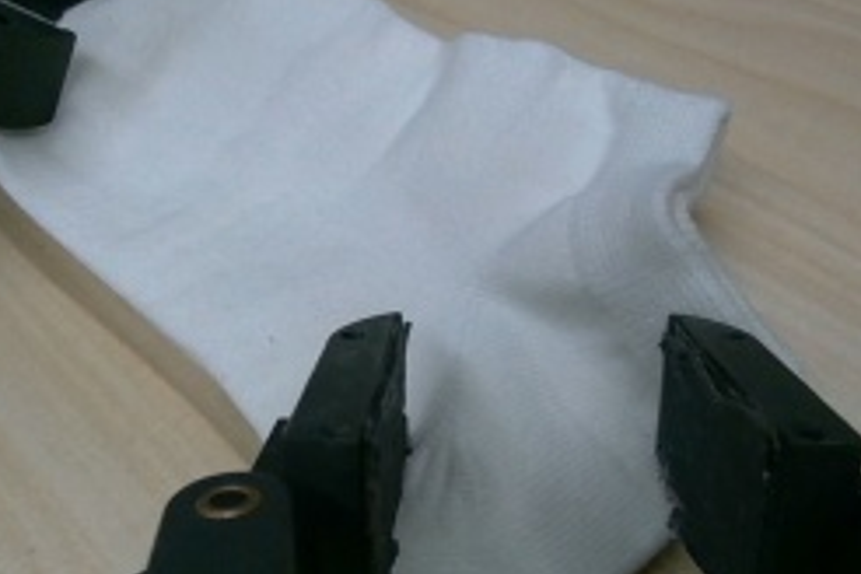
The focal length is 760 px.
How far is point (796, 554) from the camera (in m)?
0.07
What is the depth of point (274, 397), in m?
0.11
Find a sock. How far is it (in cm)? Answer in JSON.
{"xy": [428, 260], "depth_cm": 11.8}
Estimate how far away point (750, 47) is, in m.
0.15
